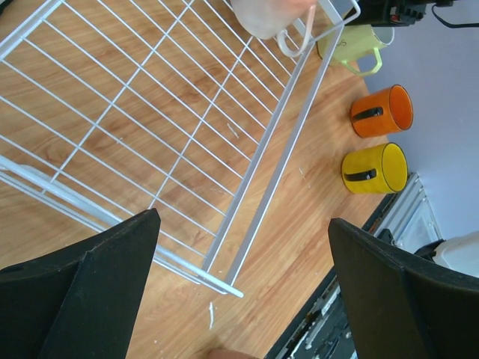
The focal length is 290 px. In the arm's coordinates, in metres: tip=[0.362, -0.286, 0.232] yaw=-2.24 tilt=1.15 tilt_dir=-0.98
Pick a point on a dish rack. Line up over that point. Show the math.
Dish rack: pixel (88, 206)
Spot straight below the gripper: (134, 225)
Error right in the image: about -0.063 m
Error up in the image: about 0.006 m
Image right, in the arm's axes = (cos(yaw), sin(yaw)) = (cos(-2.24), sin(-2.24)) = (-0.620, -0.784)
Image up, in the arm's axes = (-sin(yaw), cos(yaw)) = (0.784, -0.620)
Move = error right * image right + error up * image up = -0.063 * (-0.620, -0.784) + 0.006 * (0.784, -0.620) = (0.044, 0.046) m
Goal = tip + move = (0.362, -0.286) + (0.044, 0.046) = (0.406, -0.240) m
Distance to move = sqrt(0.044^2 + 0.046^2) = 0.064 m
Lined up already (within 0.02 m)? 0.064 >= 0.02, so no
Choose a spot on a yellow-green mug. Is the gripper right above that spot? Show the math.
Yellow-green mug: pixel (373, 170)
Spot straight below the gripper: (134, 225)
Error right in the image: about 0.357 m
Error up in the image: about 0.104 m
Image right, in the arm's axes = (cos(yaw), sin(yaw)) = (cos(-2.24), sin(-2.24)) = (-0.620, -0.784)
Image up, in the arm's axes = (-sin(yaw), cos(yaw)) = (0.784, -0.620)
Move = error right * image right + error up * image up = 0.357 * (-0.620, -0.784) + 0.104 * (0.784, -0.620) = (-0.140, -0.344) m
Goal = tip + move = (0.362, -0.286) + (-0.140, -0.344) = (0.222, -0.630) m
Distance to move = sqrt((-0.140)^2 + (-0.344)^2) = 0.371 m
Lined up (within 0.02 m)? 0.371 >= 0.02, so no
